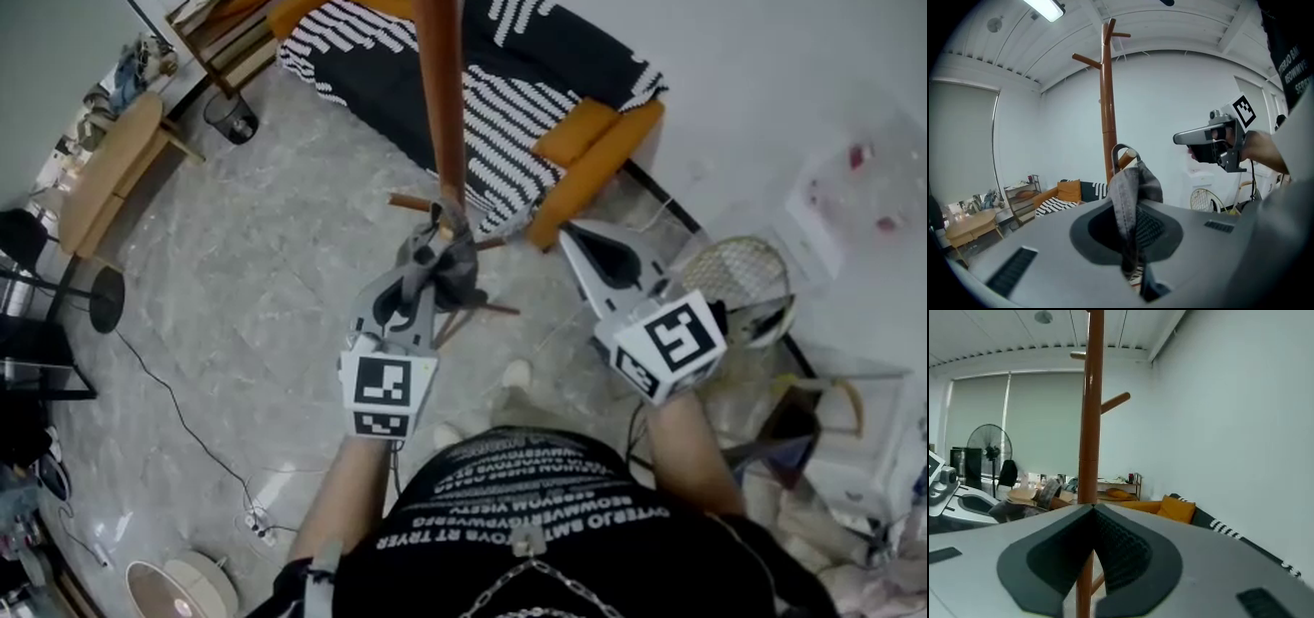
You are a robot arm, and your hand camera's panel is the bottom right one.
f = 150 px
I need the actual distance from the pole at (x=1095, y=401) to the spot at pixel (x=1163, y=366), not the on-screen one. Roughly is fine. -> Roughly 2.4 metres
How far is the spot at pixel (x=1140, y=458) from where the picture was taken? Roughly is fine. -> Roughly 2.5 metres
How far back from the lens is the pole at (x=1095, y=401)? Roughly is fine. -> Roughly 0.2 metres
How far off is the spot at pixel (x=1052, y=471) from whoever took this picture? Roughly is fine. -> Roughly 2.5 metres
